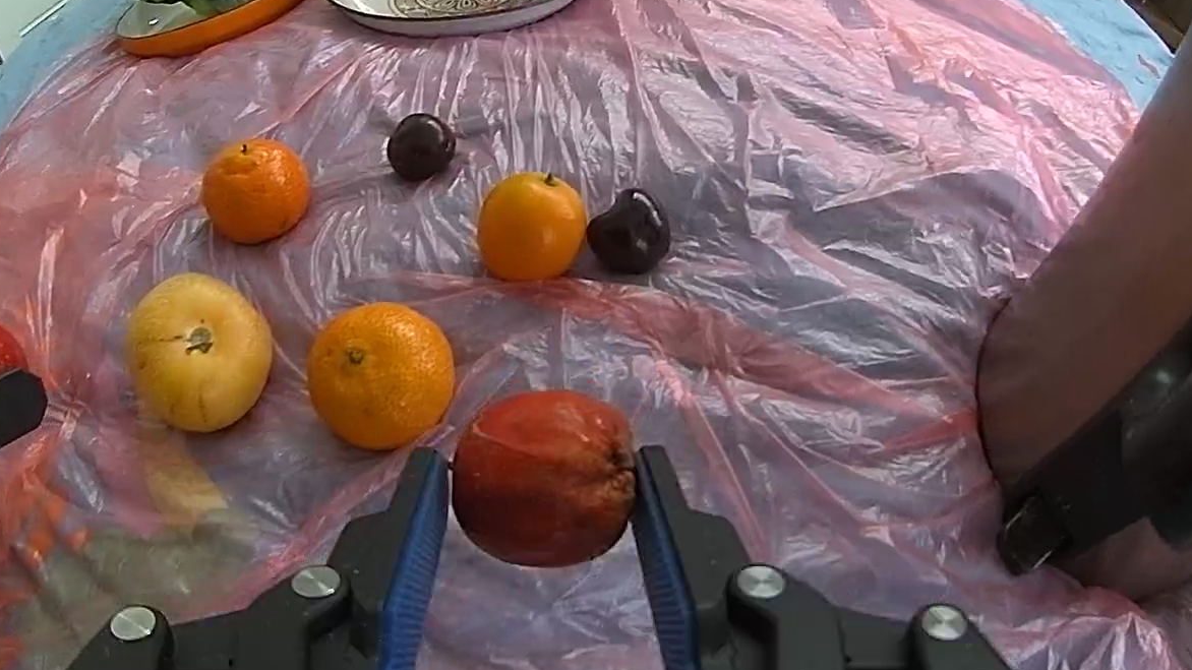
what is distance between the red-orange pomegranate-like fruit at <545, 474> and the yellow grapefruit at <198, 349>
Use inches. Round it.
5

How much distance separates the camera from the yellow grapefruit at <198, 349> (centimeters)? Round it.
18

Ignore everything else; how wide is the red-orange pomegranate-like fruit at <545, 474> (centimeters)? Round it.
3

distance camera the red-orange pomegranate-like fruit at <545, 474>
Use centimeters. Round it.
10

